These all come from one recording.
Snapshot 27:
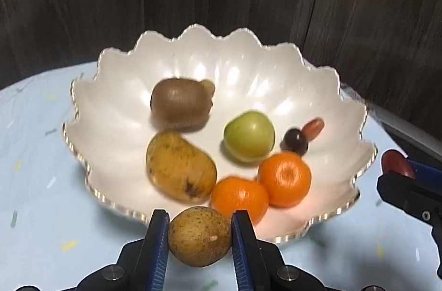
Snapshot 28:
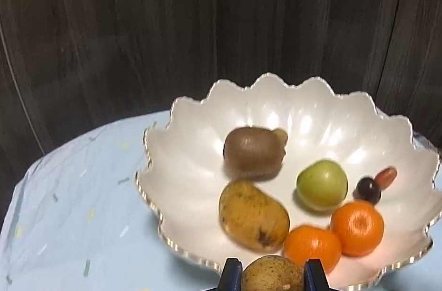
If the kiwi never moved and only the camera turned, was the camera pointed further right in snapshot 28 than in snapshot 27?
no
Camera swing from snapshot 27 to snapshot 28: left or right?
left
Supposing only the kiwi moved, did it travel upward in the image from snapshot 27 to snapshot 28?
no
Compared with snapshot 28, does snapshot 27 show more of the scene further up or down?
down
